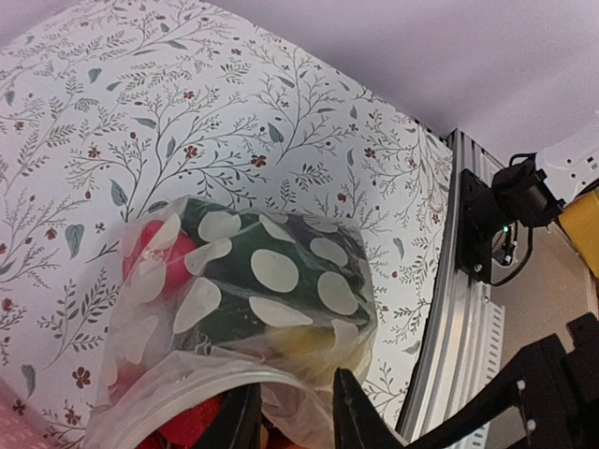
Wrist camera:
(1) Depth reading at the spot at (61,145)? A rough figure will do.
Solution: 27cm
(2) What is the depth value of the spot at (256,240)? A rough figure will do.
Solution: 19cm
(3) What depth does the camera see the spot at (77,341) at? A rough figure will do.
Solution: 20cm
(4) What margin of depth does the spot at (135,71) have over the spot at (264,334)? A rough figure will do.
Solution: 20cm
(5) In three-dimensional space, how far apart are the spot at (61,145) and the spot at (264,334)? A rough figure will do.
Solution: 30cm
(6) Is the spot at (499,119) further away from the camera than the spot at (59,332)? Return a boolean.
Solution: True
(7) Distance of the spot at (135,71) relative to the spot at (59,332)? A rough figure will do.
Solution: 32cm
